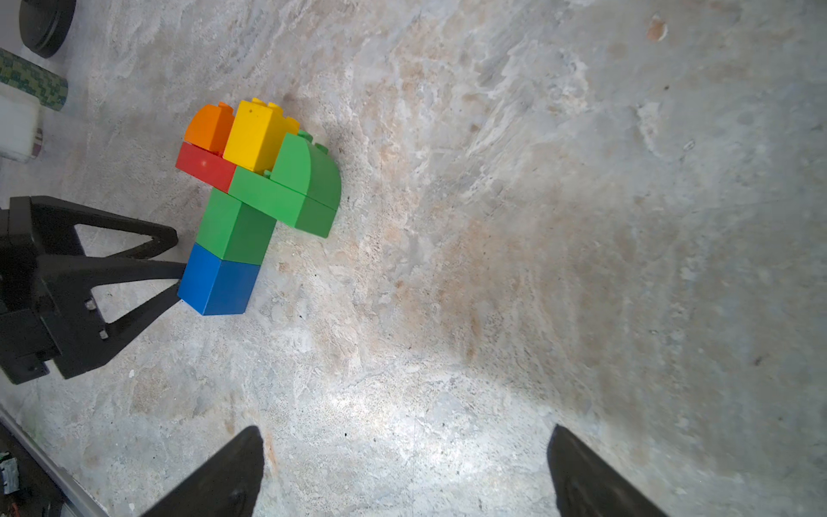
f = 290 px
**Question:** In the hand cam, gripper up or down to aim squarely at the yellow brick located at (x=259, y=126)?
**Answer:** up

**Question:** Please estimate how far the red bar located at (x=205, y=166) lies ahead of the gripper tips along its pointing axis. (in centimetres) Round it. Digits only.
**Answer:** 15

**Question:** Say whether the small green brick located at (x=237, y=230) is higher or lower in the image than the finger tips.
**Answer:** higher

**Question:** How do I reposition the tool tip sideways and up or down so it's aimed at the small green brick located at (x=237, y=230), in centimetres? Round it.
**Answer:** 11 left, 2 up

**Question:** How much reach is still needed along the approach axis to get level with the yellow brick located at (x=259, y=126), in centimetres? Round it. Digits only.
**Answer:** 14

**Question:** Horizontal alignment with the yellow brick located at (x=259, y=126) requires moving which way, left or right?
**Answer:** left

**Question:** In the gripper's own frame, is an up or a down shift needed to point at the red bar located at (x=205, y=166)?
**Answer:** up

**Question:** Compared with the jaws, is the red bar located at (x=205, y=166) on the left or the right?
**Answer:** left

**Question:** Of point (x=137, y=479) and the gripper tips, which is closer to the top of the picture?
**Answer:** the gripper tips

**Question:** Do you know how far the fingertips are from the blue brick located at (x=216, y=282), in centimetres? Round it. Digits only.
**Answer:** 18

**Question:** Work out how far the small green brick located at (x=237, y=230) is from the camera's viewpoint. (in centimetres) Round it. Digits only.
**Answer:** 20

